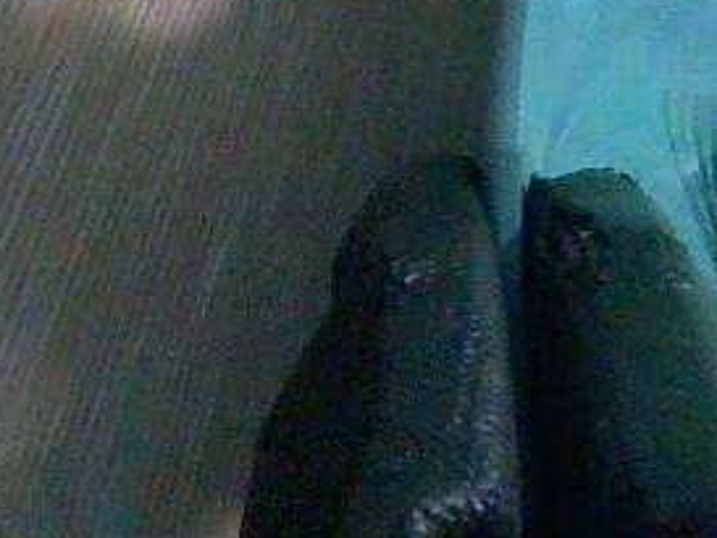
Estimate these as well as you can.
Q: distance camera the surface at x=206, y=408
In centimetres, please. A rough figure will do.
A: 13 centimetres
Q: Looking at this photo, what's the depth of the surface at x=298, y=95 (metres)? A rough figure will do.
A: 0.15 metres
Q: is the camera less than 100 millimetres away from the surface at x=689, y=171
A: No
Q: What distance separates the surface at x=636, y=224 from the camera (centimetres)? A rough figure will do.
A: 8 centimetres
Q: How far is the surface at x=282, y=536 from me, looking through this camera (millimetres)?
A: 66 millimetres
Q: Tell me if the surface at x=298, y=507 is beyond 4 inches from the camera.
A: No
